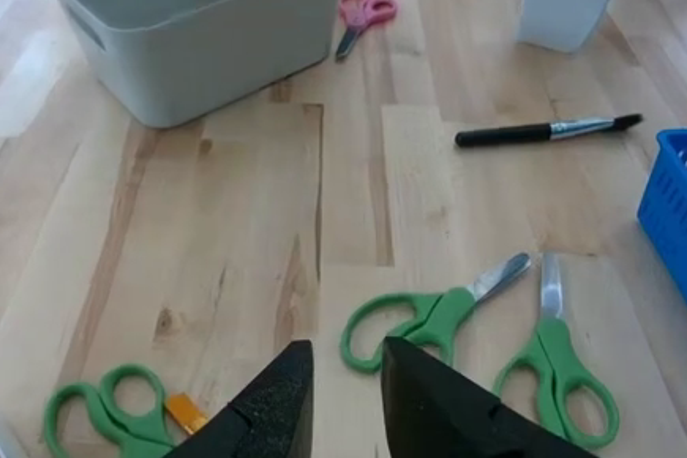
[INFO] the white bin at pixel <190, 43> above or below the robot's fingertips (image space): above
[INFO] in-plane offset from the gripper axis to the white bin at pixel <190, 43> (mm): 83 left and 81 up
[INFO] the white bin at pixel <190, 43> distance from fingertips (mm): 289
